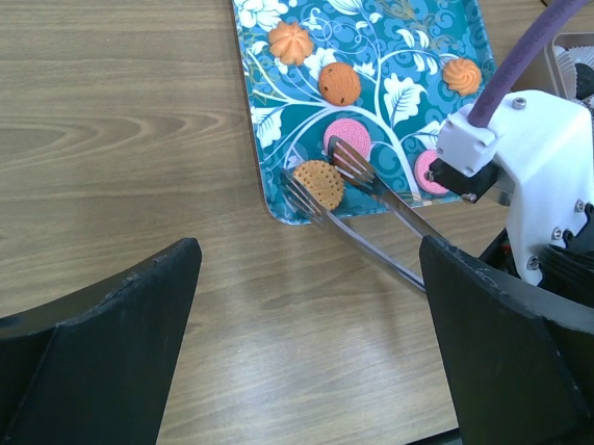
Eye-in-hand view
The left/right displacement of the orange cookie at (338,80) relative to the tool tip is 2.6cm right.
Moving straight along its axis, the tool tip reaches the level of the orange cookie at (338,80) after 24.3cm.
Measured against the claw, the teal flower-print tray at (391,19) lies right.
The forward offset of the teal flower-print tray at (391,19) from the gripper's fingertips along the tool axis is 32.5cm.
